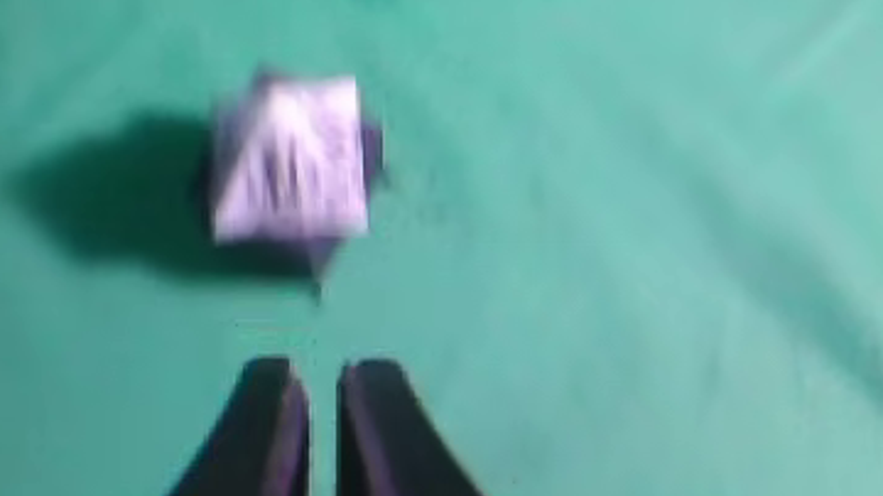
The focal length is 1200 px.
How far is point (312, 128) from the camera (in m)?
0.462
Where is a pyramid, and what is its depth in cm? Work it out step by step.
Pixel: (298, 155)
Edge pixels: (207, 173), (376, 179)
Apparent size = sqrt((376 - 207)^2 + (179 - 173)^2) = 169 px
Real size ≈ 6.7 cm
Distance from the camera = focal length * real size / apparent size = 1200 * 6.7 / 169 = 47.6 cm
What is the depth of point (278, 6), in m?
0.587
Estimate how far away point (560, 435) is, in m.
0.486
